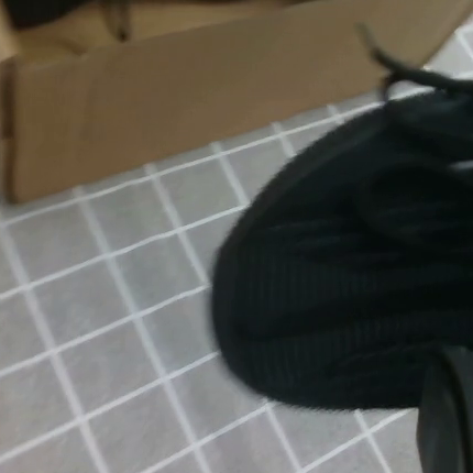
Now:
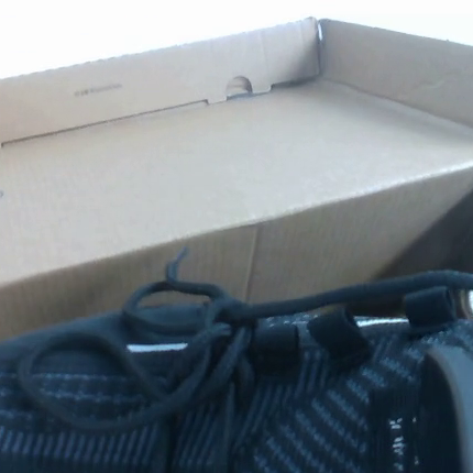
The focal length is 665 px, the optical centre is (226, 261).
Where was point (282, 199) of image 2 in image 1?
out of view
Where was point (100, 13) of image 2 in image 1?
out of view
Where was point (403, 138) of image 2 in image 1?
out of view
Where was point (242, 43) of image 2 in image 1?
out of view
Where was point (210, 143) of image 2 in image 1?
out of view
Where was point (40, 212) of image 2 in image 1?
out of view
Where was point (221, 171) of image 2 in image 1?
out of view
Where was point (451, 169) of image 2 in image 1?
out of view
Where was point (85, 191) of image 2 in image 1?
out of view
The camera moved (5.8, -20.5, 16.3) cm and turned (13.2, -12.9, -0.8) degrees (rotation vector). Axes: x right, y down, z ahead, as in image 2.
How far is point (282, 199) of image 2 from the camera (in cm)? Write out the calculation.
In image 1: out of view, so can't triangulate
Depth ≈ 30.5 cm
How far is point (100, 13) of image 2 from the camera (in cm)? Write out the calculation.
In image 1: out of view, so can't triangulate
Depth ≈ 42.1 cm
